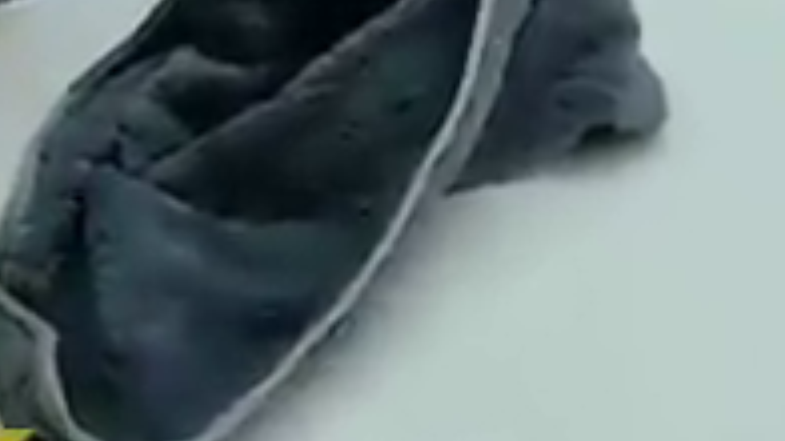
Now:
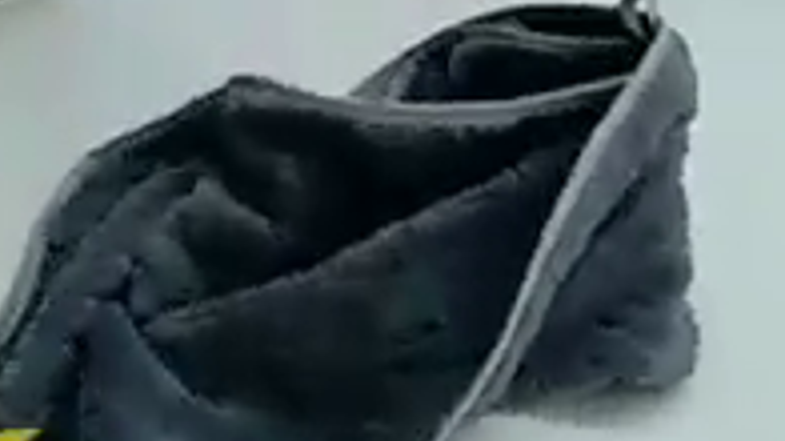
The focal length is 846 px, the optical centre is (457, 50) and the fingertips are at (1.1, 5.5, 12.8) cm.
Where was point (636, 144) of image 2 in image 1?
out of view
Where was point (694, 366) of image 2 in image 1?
[666, 115]
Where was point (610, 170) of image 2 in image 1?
out of view
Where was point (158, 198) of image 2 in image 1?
[136, 77]
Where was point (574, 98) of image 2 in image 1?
out of view
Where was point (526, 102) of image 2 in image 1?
out of view
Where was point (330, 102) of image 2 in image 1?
out of view
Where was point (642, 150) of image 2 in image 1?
out of view
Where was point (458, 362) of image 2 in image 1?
[432, 129]
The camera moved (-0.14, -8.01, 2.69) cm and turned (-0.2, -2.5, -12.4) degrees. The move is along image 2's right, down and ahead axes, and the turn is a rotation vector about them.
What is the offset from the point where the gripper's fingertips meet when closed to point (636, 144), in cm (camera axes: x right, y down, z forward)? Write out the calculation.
In image 1: out of view, so can't triangulate
Estimated depth: about 30.8 cm
Right of the camera = (x - centre x) * depth / focal length = (636 - 457) * 30.8 / 846 = 6.5 cm
Down from the camera = (y - centre y) * depth / focal length = (144 - 50) * 30.8 / 846 = 3.4 cm
From the fingertips = (right, down, depth) - fingertips = (6.5, 3.4, 30.8) - (1.1, 5.5, 12.8) = (5.4, -2.1, 18.0) cm
If I closed now, would that point be between the fingertips? no
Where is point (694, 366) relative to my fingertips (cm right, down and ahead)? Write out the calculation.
In image 1: (666, 115)
Lens distortion: too large to triangulate
Estimated depth: about 31.3 cm
Right of the camera: about 9.5 cm
Down from the camera: about 12.7 cm
From the fingertips = (right, down, depth) - fingertips = (9.5, 12.7, 31.3) - (1.1, 5.5, 12.8) = (8.4, 7.2, 18.5) cm
If I closed now, would that point be between the fingertips? no
